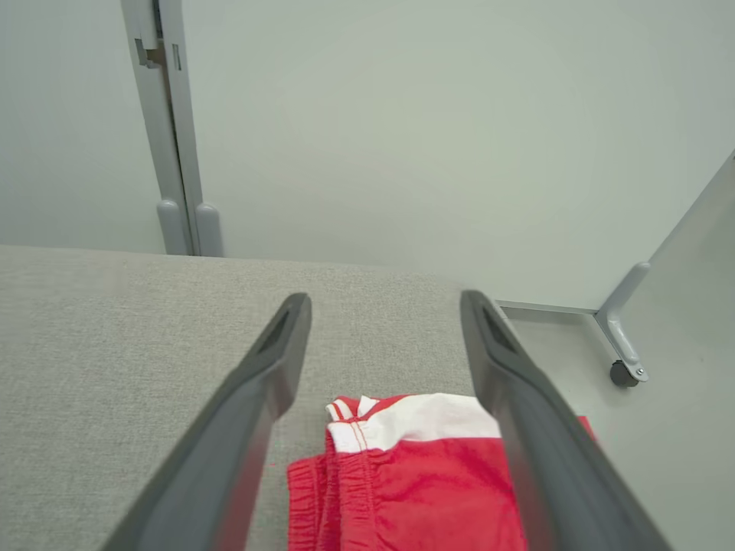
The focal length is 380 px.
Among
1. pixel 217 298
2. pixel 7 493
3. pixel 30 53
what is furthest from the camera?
pixel 30 53

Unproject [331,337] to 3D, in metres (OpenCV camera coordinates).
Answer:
(-0.035, 0.058, 0.356)

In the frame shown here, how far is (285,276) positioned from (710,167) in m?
0.864

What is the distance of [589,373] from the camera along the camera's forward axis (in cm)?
95.8

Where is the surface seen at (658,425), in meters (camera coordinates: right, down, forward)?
(0.685, 0.353, 0.859)

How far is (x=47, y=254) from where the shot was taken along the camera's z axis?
0.380 meters

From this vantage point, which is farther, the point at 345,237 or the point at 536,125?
the point at 345,237

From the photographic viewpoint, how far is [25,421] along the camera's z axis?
245mm

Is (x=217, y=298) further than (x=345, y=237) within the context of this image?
No

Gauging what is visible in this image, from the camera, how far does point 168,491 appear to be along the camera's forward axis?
6.0 cm

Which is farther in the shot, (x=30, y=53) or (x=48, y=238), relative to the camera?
(x=48, y=238)

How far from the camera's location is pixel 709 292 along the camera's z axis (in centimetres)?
128.8

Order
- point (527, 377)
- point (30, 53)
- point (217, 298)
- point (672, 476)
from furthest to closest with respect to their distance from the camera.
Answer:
point (672, 476)
point (30, 53)
point (217, 298)
point (527, 377)

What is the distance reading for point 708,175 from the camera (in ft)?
2.394

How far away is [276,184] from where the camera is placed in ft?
2.295

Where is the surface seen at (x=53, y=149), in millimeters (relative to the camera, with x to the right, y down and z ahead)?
(-528, -212, 618)

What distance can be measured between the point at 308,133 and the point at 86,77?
340mm

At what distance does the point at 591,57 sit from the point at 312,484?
71.3 centimetres

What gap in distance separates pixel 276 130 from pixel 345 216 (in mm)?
206

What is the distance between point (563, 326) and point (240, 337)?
100.3cm

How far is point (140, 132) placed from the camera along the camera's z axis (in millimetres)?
616

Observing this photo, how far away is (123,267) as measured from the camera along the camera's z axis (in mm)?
381

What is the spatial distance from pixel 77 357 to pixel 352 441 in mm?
230
